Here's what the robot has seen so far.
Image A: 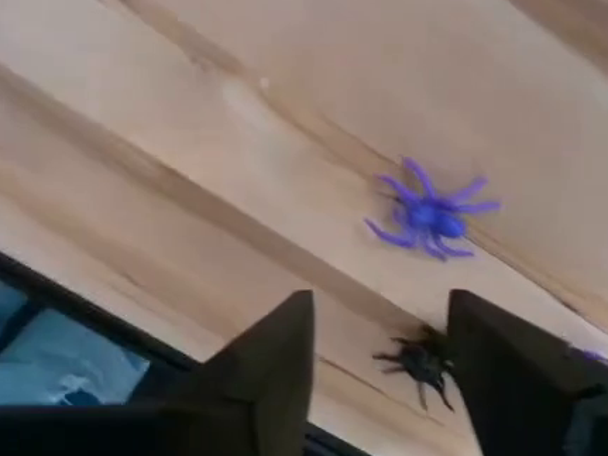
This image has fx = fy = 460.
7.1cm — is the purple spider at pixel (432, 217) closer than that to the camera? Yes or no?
no
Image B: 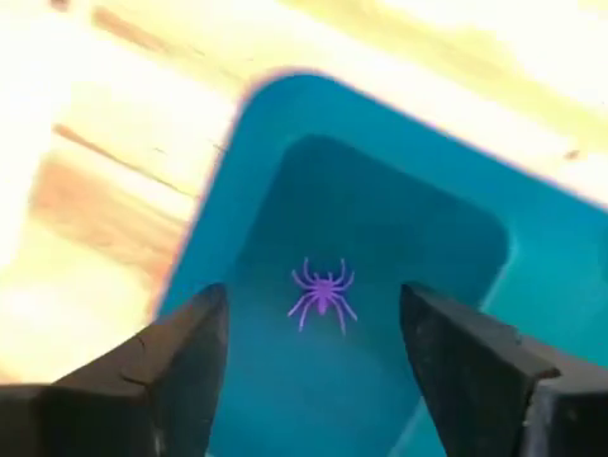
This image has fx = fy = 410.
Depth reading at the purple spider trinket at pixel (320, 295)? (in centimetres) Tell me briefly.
About 18.6cm from the camera.
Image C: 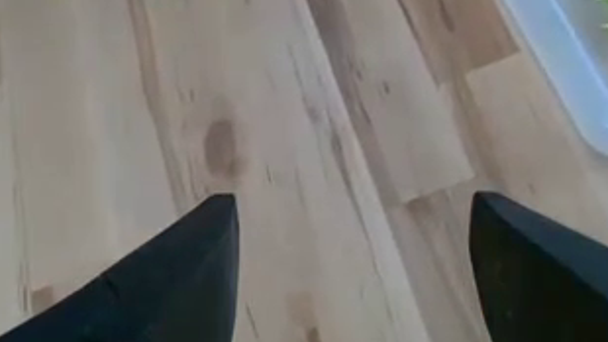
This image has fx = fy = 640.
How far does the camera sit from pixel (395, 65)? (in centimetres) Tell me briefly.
About 31.2cm.
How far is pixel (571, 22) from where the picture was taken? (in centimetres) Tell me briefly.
Approximately 29.7cm.
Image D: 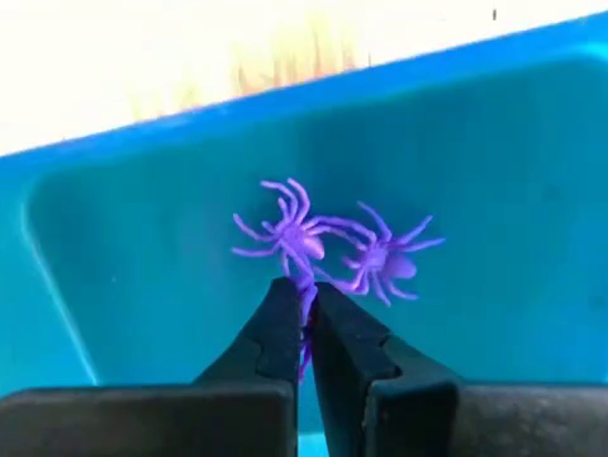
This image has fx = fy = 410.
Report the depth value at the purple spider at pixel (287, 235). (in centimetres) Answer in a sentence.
Its depth is about 11.2cm.
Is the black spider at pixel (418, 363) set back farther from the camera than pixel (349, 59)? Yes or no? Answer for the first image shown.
yes
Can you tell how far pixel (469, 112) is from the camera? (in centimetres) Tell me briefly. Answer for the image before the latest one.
About 29.6cm.
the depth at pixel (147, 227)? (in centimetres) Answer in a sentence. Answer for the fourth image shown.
I'd estimate 11.7cm.
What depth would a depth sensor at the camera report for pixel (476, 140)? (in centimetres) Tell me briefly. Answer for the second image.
Roughly 17.2cm from the viewpoint.
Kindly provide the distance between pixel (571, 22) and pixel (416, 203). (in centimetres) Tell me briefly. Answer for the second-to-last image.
~11.5cm
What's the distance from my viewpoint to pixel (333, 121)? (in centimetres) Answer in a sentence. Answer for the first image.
Pixel (333, 121) sits about 11.3cm away.
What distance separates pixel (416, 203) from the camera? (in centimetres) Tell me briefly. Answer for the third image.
Looks like 28.9cm.
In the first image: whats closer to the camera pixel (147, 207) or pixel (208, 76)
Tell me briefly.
Closer: pixel (208, 76)
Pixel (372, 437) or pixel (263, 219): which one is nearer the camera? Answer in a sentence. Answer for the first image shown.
That would be pixel (263, 219).
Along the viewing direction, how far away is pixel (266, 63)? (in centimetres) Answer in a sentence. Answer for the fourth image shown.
That's 10.1cm.
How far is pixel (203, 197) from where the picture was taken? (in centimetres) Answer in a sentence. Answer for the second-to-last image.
It's about 31.3cm away.
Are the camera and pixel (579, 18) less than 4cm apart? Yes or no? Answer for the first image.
no
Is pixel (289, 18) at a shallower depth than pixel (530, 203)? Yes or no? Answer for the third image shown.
no
